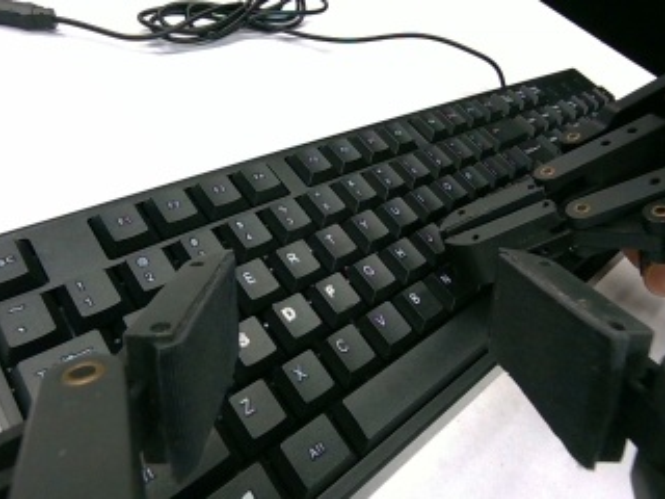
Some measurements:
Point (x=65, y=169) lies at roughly 19 centimetres from the camera.
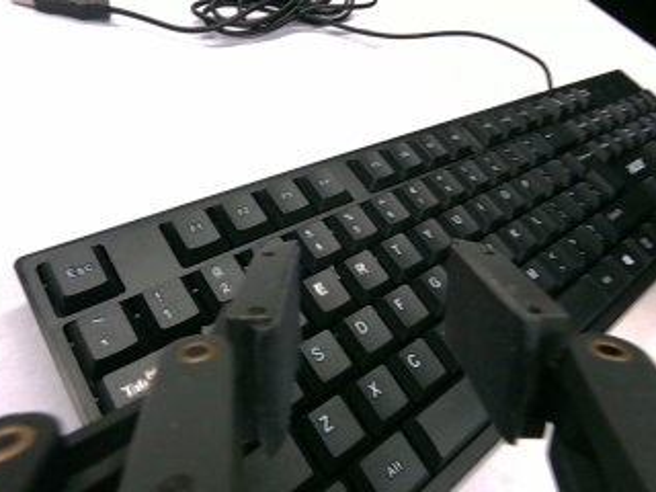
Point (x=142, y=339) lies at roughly 13 centimetres from the camera.
